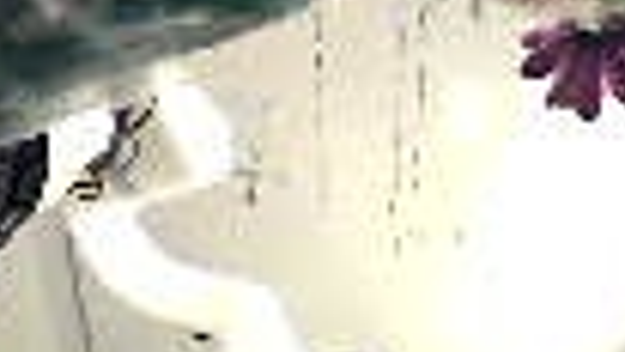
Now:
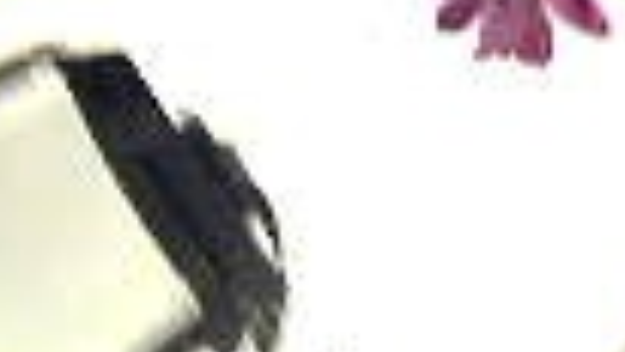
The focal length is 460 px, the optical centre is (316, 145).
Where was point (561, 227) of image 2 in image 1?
[586, 220]
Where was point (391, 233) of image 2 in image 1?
[417, 221]
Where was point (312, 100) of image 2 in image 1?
[341, 86]
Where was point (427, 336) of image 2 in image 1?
[450, 326]
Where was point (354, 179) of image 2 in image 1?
[382, 165]
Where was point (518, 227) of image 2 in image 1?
[544, 219]
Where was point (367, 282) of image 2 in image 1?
[391, 269]
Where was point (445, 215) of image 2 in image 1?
[471, 204]
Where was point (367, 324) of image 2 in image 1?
[390, 312]
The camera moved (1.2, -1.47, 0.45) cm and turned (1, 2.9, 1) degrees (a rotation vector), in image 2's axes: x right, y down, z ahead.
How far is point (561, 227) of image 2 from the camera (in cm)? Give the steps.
In image 1: (586, 220)
Lens distortion: too large to triangulate
Depth ≈ 144.7 cm
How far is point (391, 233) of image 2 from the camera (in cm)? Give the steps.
In image 1: (417, 221)
Lens distortion: small
With the camera's turn undone = (417, 221) rotated by (-1, -2.9, -1) degrees = (394, 227)
Parallax in y = 227 − 233 = -6 px, too small to triangulate
Depth ≈ 123.9 cm
